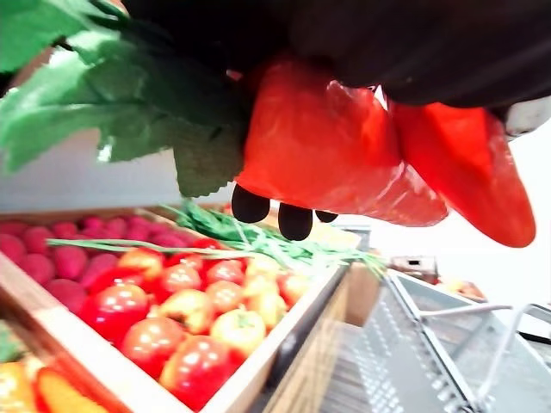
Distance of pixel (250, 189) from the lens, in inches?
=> I'd say 3.5 inches.
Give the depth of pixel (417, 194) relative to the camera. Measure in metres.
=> It's roughly 0.120 metres from the lens.
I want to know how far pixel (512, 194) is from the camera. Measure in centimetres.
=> It's roughly 7.7 centimetres from the lens.
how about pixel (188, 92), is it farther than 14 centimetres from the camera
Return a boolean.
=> False
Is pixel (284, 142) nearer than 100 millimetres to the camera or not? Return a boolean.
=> True
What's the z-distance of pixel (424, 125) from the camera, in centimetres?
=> 8.3 centimetres or so.
